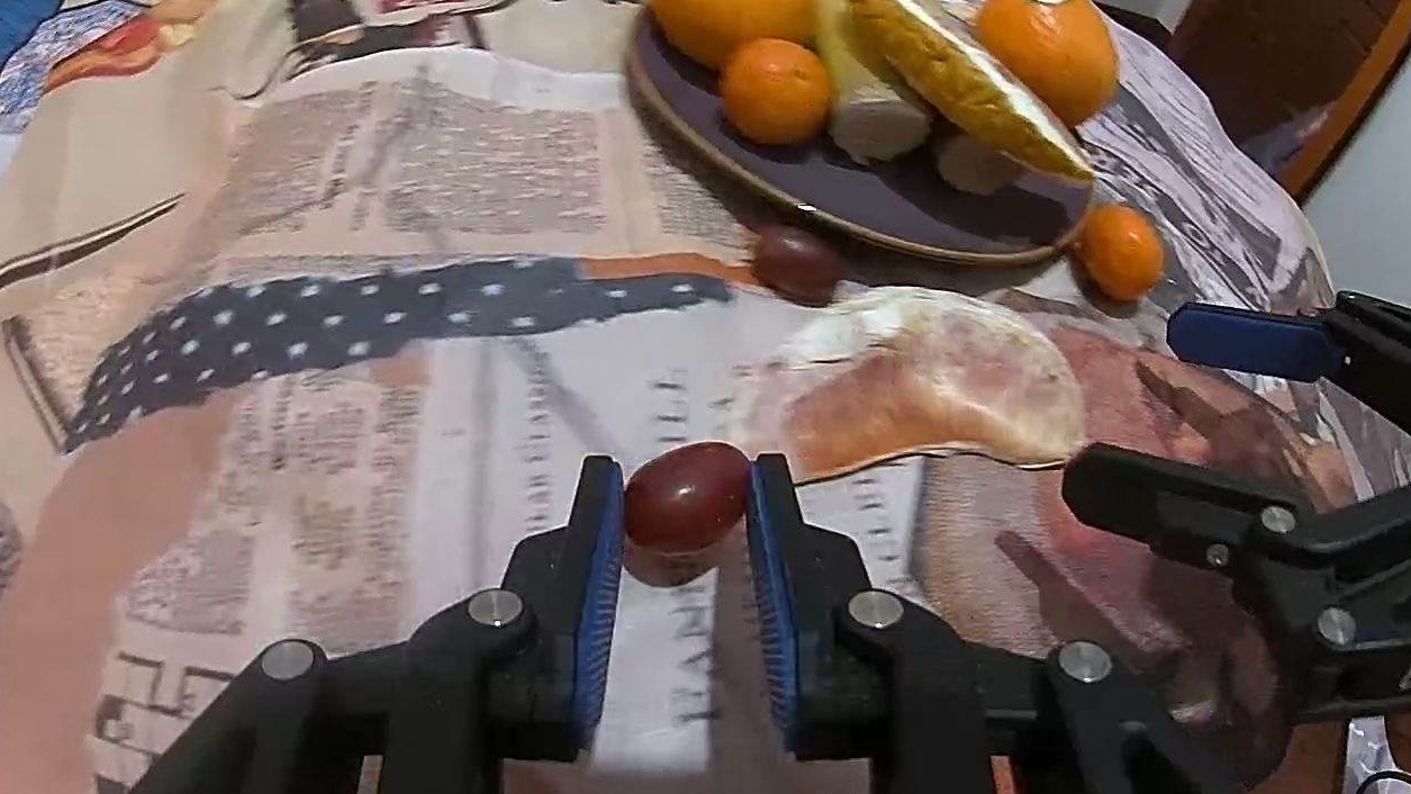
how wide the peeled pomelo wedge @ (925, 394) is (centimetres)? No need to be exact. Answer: Just about 4 cm.
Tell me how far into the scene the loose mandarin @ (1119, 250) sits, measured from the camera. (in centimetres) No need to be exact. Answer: Around 20 cm.
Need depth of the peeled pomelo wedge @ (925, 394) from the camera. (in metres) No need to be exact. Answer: About 0.17 m from the camera.
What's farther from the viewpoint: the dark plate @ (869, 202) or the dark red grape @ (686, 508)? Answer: Farther: the dark plate
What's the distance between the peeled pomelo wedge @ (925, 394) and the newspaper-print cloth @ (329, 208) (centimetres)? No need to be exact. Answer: Around 17 cm, point to point.
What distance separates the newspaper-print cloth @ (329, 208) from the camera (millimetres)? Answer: Close to 178 mm.
